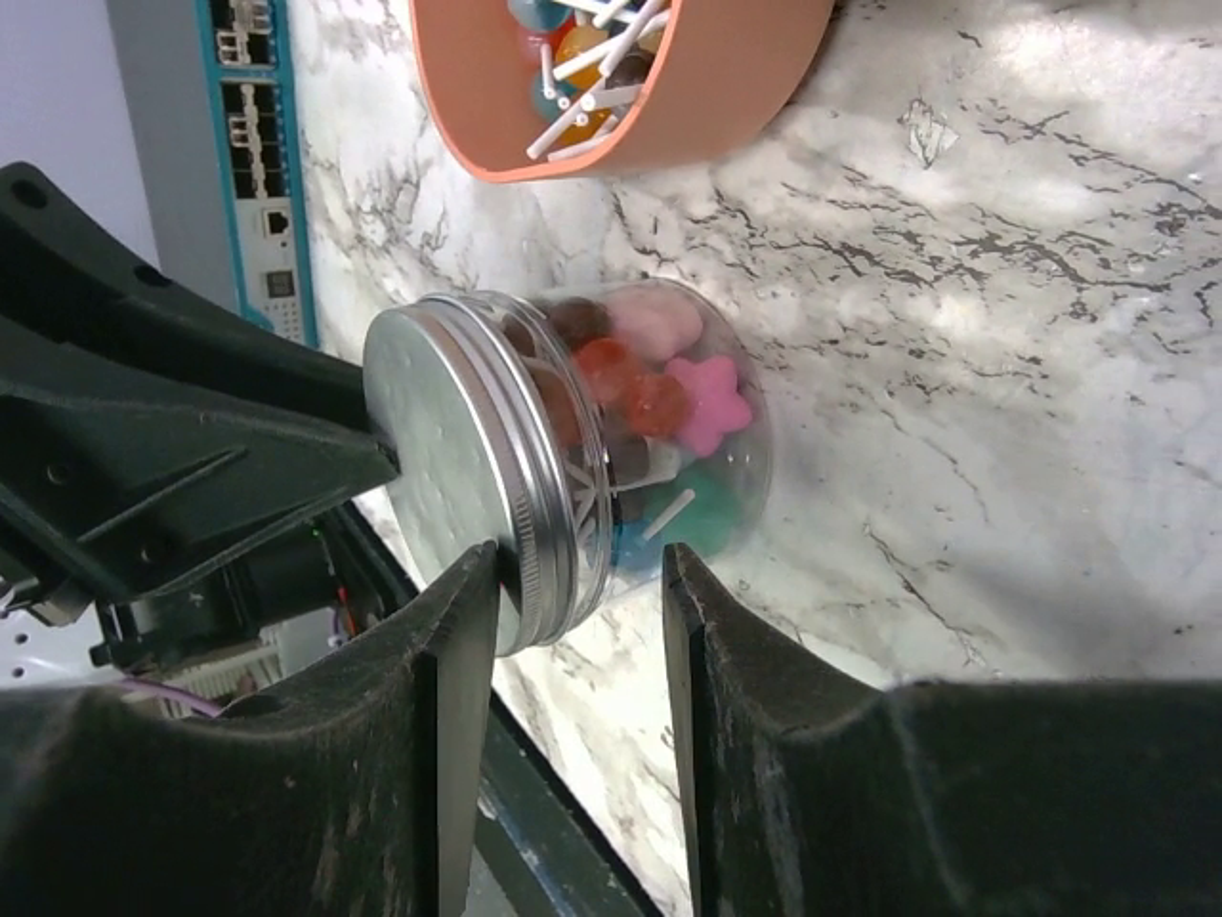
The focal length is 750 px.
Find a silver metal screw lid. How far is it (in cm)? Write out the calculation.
Location: (451, 400)
Edges: (426, 299), (519, 647)
Span in pixels = sqrt((519 - 426)^2 + (647 - 299)^2) = 360 px
Actual span: about 7.5 cm
Depth = focal length * actual span / span in pixels = 750 * 7.5 / 360 = 15.6 cm
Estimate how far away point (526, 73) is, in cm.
19.4
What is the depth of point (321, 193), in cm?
39.8
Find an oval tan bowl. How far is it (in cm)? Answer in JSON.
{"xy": [732, 65], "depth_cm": 12.7}
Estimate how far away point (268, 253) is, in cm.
42.9
